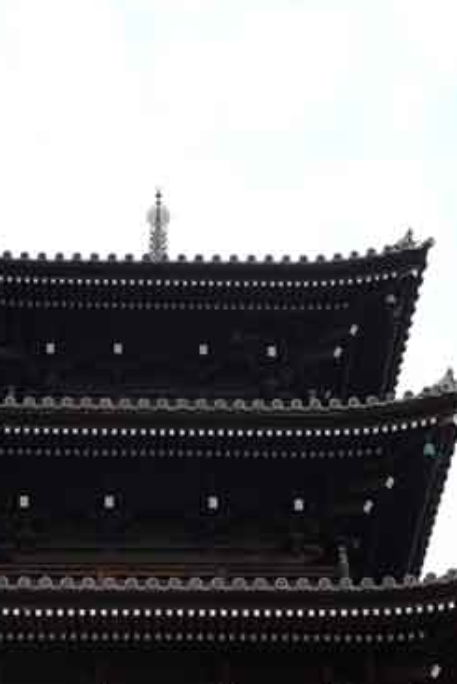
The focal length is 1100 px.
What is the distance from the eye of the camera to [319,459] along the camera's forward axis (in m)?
19.3

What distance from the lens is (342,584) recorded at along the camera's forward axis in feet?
53.3

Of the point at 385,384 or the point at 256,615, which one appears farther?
the point at 385,384

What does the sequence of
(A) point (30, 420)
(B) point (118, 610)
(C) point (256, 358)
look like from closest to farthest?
(B) point (118, 610) → (A) point (30, 420) → (C) point (256, 358)

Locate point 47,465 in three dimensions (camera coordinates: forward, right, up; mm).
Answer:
(19063, -3168, -2152)

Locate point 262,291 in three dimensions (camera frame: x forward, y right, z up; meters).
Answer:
(21.01, 0.61, 0.90)

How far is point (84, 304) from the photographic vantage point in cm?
2088

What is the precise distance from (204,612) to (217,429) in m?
4.03

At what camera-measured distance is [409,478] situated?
19907mm

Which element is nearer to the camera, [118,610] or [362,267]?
[118,610]

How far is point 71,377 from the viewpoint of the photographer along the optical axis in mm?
21469

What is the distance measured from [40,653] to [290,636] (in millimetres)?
3817

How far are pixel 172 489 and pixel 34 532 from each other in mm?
2569

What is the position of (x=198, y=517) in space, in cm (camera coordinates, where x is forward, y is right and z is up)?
(1947, -53, -313)

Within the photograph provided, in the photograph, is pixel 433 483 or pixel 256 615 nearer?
pixel 256 615

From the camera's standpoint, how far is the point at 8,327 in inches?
836

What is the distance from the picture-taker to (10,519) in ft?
62.7

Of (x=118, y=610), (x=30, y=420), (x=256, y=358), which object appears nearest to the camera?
(x=118, y=610)

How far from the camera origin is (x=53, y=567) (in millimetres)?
18613

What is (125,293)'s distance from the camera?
68.2ft

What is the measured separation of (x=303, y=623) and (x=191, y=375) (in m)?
7.11

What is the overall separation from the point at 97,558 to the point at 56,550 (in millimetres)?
770

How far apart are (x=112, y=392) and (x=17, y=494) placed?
3.11 metres
